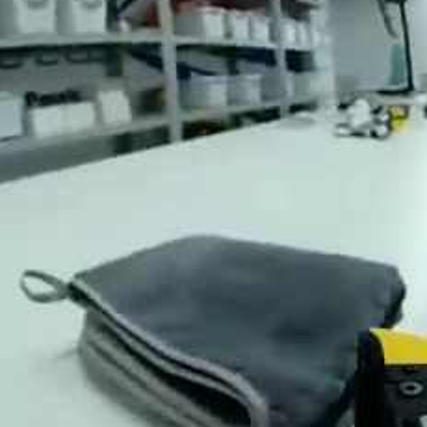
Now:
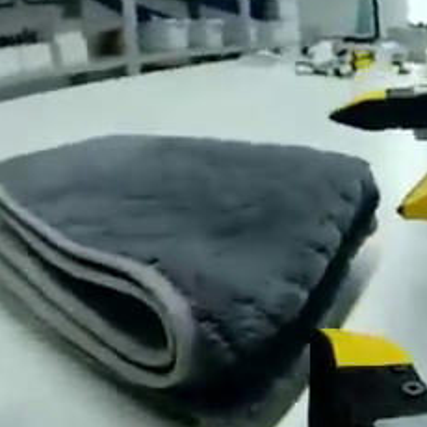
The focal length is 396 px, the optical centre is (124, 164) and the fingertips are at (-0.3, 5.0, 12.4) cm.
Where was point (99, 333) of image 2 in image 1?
[194, 416]
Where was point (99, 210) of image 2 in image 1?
[184, 317]
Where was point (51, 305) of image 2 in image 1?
[144, 394]
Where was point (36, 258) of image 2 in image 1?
[134, 356]
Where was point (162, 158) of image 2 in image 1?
[231, 264]
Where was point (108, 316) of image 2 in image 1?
[201, 403]
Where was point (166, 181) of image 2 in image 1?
[236, 288]
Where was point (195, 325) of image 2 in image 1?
[268, 411]
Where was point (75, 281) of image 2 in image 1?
[170, 376]
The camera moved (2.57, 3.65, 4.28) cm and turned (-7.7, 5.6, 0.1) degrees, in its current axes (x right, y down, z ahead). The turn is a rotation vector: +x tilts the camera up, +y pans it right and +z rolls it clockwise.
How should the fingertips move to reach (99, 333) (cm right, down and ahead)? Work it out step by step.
In image 1: (194, 416)
Lens distortion: too large to triangulate
Estimated depth ≈ 13.3 cm
Right of the camera ≈ -0.9 cm
Down from the camera ≈ 6.1 cm
From the fingertips = (right, down, depth) - fingertips = (-0.9, 6.1, 13.3) - (-0.3, 5.0, 12.4) = (-0.6, 1.1, 0.9) cm
Would closing now pinch that exact spot? maybe
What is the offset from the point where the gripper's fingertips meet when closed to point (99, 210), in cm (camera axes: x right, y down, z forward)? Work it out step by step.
In image 1: (184, 317)
Lens distortion: too large to triangulate
Estimated depth ≈ 17.2 cm
Right of the camera = (x - centre x) × depth / focal length = (99 - 124) × 17.2 / 396 = -1.1 cm
Down from the camera = (y - centre y) × depth / focal length = (210 - 164) × 17.2 / 396 = 2.0 cm
From the fingertips = (right, down, depth) - fingertips = (-1.1, 2.0, 17.2) - (-0.3, 5.0, 12.4) = (-0.8, -3.0, 4.8) cm
Would closing now pinch that exact spot? no
